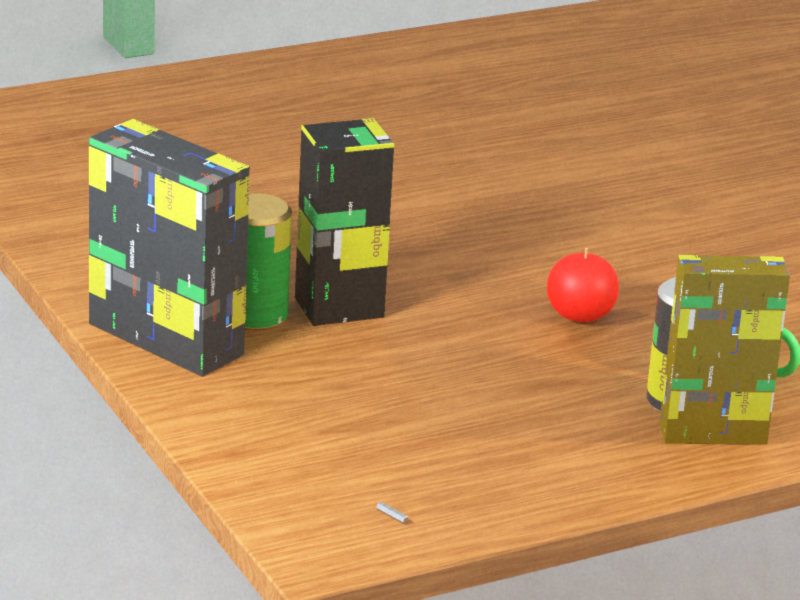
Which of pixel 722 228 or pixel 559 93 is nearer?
pixel 722 228

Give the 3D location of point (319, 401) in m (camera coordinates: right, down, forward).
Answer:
(-0.076, 0.096, 2.580)

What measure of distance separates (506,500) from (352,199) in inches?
14.87

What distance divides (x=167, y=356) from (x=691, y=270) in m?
0.520

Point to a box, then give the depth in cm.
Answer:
[723, 349], 250.0 cm

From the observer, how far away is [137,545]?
3911 mm

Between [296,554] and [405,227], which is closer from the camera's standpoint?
[296,554]

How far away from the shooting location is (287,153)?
3.064m

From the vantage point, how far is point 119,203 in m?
2.598

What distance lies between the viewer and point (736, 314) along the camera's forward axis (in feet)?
8.148

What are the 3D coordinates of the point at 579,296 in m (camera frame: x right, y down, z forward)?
(0.178, -0.003, 2.708)

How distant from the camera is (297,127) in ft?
10.262

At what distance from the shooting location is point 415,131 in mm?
3135

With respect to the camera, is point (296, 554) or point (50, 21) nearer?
point (296, 554)

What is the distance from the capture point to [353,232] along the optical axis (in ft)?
8.774

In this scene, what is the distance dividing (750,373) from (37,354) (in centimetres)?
207.9

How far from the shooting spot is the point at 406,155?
3.076m

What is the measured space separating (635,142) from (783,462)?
703 millimetres
